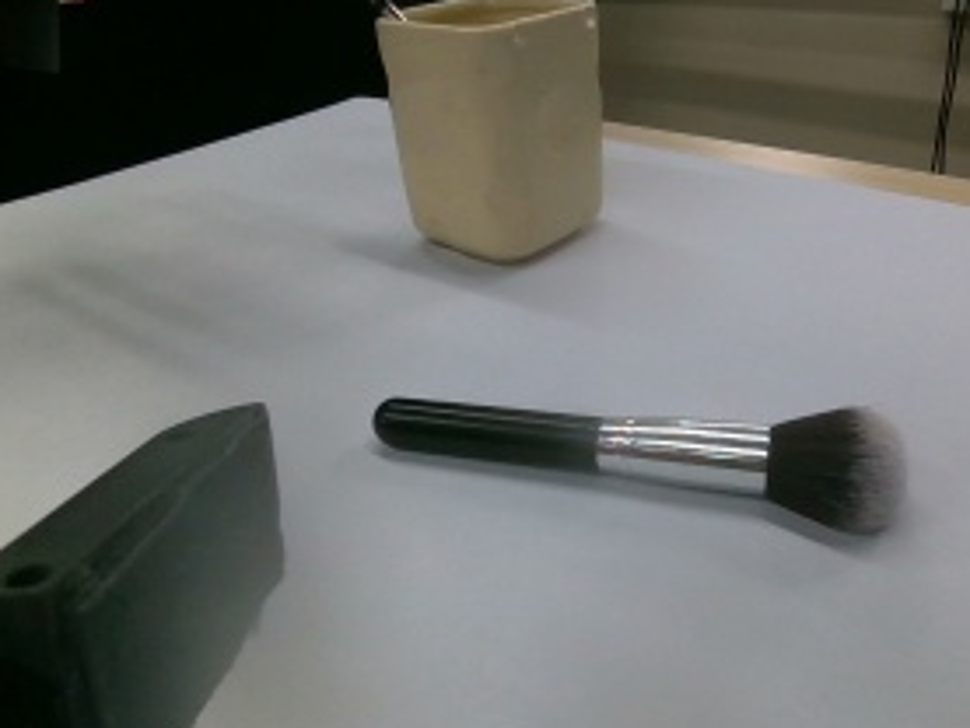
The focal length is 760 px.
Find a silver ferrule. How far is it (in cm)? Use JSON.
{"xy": [691, 453], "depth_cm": 22.5}
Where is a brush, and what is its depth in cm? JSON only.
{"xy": [821, 460], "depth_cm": 20.9}
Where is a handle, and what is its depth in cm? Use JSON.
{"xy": [530, 439], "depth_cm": 23.9}
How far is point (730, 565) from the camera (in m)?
0.207
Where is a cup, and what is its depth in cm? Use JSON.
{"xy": [492, 54], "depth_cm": 31.1}
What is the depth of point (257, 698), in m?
0.182
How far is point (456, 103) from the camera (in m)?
0.327
